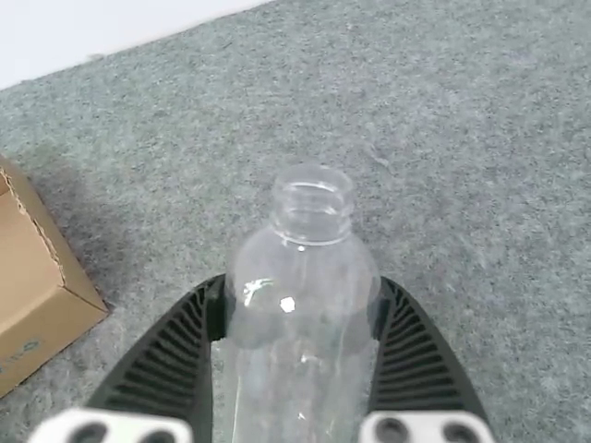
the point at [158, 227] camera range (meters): 0.289
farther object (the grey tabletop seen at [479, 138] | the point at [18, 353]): grey tabletop seen at [479, 138]
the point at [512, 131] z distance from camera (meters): 0.282
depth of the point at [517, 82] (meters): 0.300
